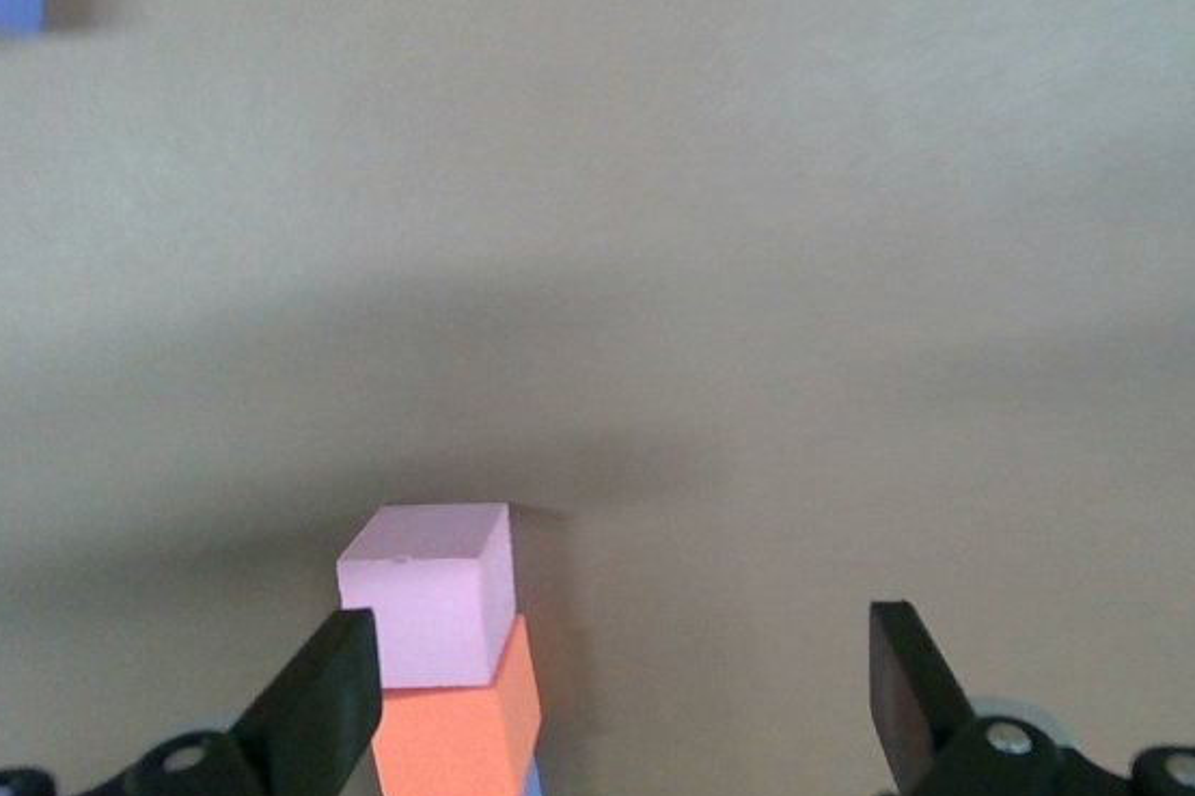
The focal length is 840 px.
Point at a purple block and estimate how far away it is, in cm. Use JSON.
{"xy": [430, 568], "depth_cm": 33.6}
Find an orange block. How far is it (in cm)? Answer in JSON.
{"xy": [454, 749], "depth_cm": 33.9}
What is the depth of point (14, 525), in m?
0.405
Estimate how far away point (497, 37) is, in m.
0.369
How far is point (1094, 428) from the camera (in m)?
0.395
